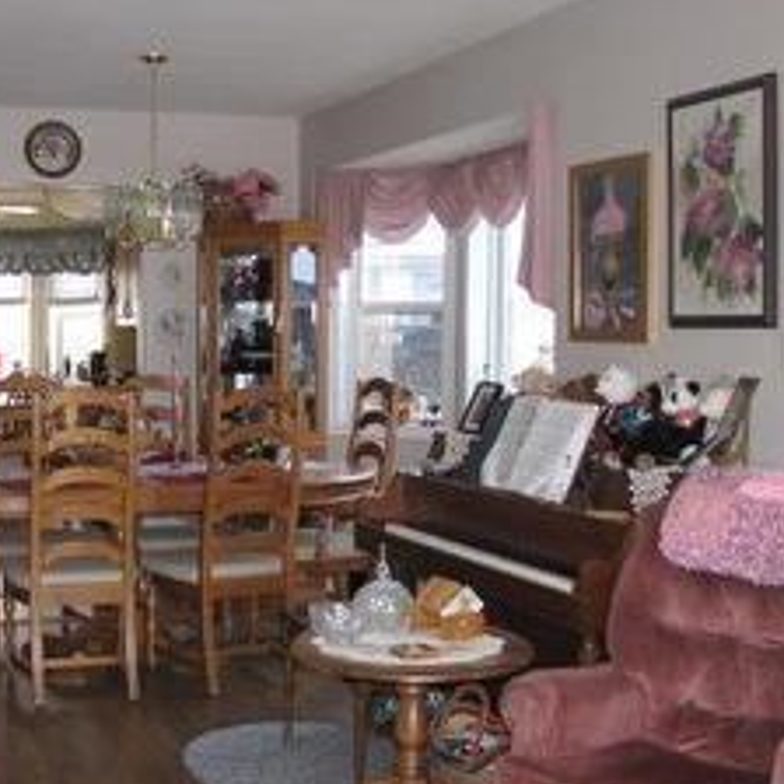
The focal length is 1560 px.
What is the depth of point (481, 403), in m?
5.72
